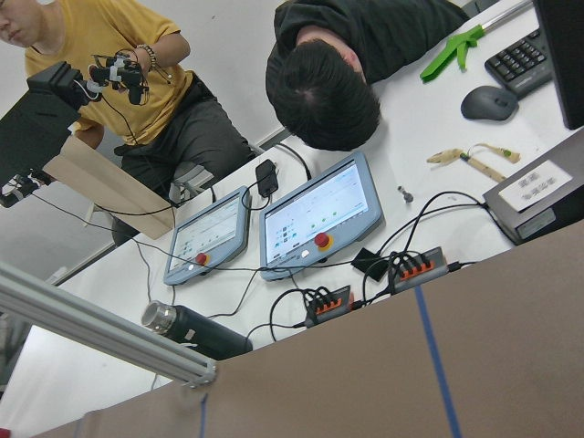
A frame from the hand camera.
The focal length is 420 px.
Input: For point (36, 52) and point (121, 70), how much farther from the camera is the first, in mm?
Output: It's 466 mm farther away.
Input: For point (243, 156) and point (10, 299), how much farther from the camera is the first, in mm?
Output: It's 866 mm farther away.
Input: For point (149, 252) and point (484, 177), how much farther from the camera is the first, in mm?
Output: It's 650 mm farther away.
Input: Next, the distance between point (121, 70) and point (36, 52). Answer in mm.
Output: Roughly 720 mm.
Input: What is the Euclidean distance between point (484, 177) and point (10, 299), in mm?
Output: Around 725 mm.
